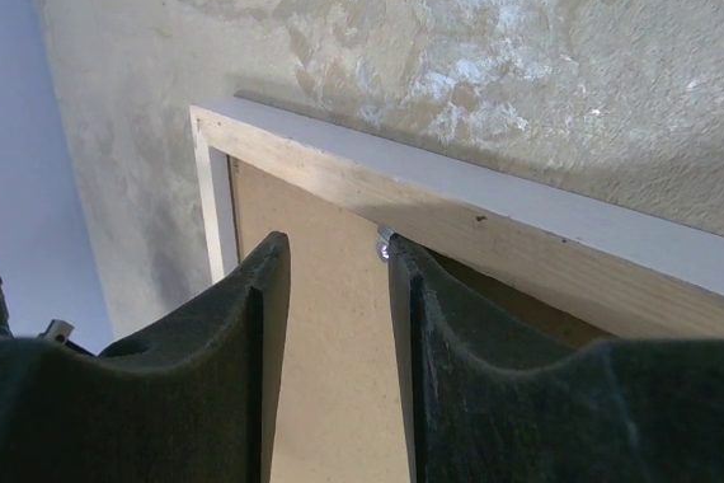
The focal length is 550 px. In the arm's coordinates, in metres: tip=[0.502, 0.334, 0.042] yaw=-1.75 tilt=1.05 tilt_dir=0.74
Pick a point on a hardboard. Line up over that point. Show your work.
Hardboard: pixel (330, 381)
Going straight down, the gripper lands at: (406, 222)
Offset right in the image ≈ -0.028 m
Offset up in the image ≈ -0.071 m
Image right, in the arm's axes = (cos(yaw), sin(yaw)) = (cos(-1.75), sin(-1.75)) = (-0.178, -0.984)
Image up, in the arm's axes = (-sin(yaw), cos(yaw)) = (0.984, -0.178)
Move = offset right × image right + offset up × image up = -0.028 × (-0.178, -0.984) + (-0.071) × (0.984, -0.178) = (-0.065, 0.040) m
Goal = tip + move = (0.502, 0.334) + (-0.065, 0.040) = (0.437, 0.374) m
Distance to move = √((-0.065)² + 0.040²) = 0.076 m
Lined up before moving (within 0.02 m)? 0.076 ≥ 0.02, so no
